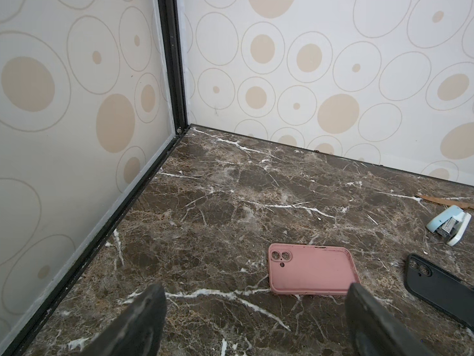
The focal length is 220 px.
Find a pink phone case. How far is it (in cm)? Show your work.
Location: (313, 268)
Edge pixels: (268, 268), (356, 270)
Size in the image = sqrt((356 - 268)**2 + (270 - 268)**2) = 88 px
Physical size ~ 15.3 cm
Depth = focal length * physical size / size in the image = 220 * 15.3 / 88 = 38.2 cm
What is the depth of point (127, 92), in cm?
42.8
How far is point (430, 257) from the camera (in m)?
0.410
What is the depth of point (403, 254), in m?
0.407
